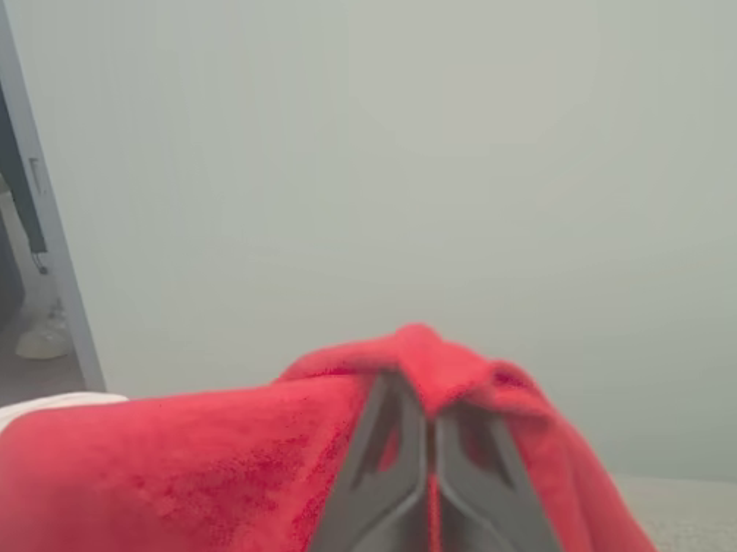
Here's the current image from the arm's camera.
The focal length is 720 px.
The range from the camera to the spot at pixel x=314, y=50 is 62.2 cm.
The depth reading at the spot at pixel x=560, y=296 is 62.9 cm.
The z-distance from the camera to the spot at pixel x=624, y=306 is 61.4 cm.
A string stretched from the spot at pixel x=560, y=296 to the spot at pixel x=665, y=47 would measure 22.0 cm.
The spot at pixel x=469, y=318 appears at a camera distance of 66.0 cm.
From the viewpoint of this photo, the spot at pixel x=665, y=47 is 54.5 cm away.
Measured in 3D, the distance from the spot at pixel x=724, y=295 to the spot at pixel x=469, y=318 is 22.4 cm.
